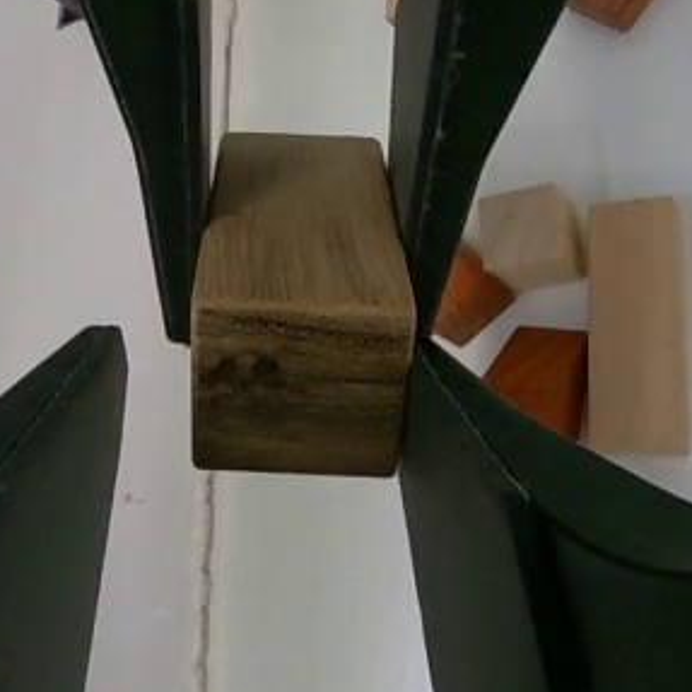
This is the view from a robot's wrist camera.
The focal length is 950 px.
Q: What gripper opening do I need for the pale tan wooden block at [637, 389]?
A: 3 cm
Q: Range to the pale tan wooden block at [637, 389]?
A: 32 cm
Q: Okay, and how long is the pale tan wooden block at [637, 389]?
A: 9 cm
